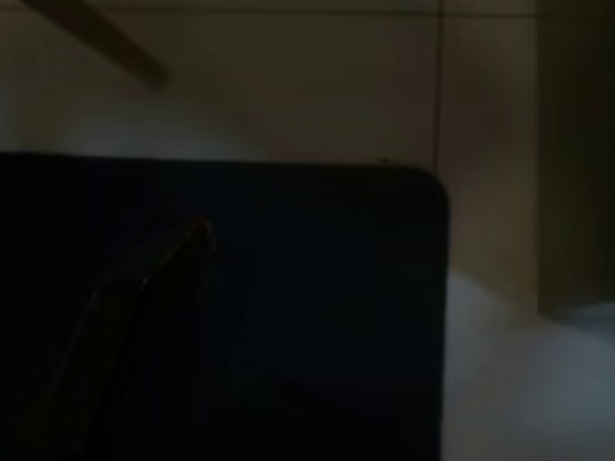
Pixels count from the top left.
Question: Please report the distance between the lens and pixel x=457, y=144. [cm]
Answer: Approximately 73.1 cm.

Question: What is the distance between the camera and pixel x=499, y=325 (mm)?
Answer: Approximately 684 mm.

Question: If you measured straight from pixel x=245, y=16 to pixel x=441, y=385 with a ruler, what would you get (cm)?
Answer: Approximately 49.0 cm.

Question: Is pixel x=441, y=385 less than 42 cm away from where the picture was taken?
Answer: Nope.

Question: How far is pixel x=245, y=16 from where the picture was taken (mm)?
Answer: Approximately 822 mm.

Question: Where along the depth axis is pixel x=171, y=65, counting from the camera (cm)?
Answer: Approximately 83.0 cm.

